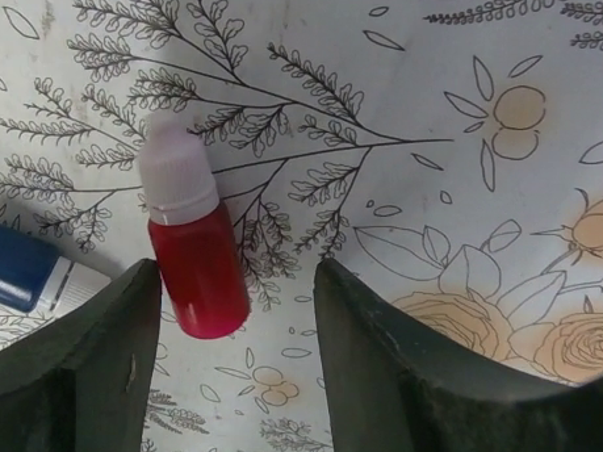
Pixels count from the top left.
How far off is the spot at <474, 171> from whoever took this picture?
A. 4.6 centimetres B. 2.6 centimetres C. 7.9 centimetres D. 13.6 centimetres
D. 13.6 centimetres
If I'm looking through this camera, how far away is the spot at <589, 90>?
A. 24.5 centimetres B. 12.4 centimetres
B. 12.4 centimetres
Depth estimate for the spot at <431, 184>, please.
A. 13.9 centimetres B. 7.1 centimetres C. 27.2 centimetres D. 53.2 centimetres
A. 13.9 centimetres
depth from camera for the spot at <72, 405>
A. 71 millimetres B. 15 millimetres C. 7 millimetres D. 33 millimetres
A. 71 millimetres
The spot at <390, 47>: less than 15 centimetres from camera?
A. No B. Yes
B. Yes
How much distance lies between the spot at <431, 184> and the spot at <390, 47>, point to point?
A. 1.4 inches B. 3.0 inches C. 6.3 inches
A. 1.4 inches
